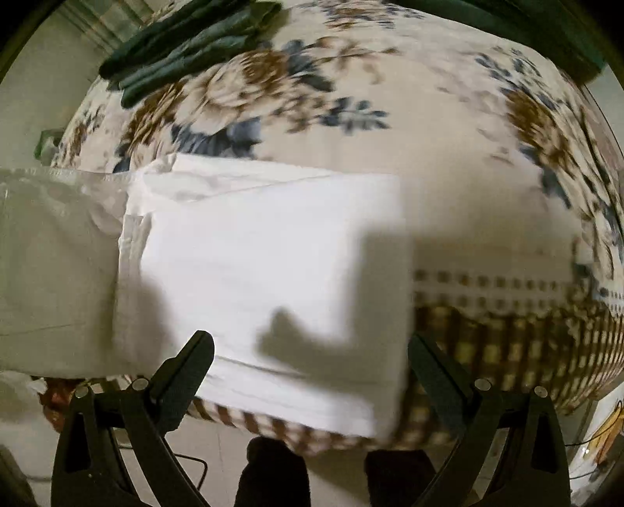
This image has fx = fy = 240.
Which one is deeper in the image, pixel [461, 260] or pixel [286, 205]? Answer in a sentence.
Between pixel [461, 260] and pixel [286, 205], the one that lies farther from the camera is pixel [286, 205].
Camera distance of pixel [323, 210]? Answer in a sentence.
Along the camera's viewing axis, pixel [323, 210] is 16.7 centimetres out.
Is pixel [314, 366] nearer to the camera than pixel [157, 153], or the other way round? Answer in a sentence.
Comparing how far pixel [157, 153] and pixel [314, 366] are from the camera, the nearer is pixel [314, 366].
Tell me if pixel [339, 118] is nearer to the camera than 30 centimetres.
Yep
Distance of pixel [364, 199] from the lens? Answer in a sentence.
The depth of pixel [364, 199] is 16.0 centimetres.
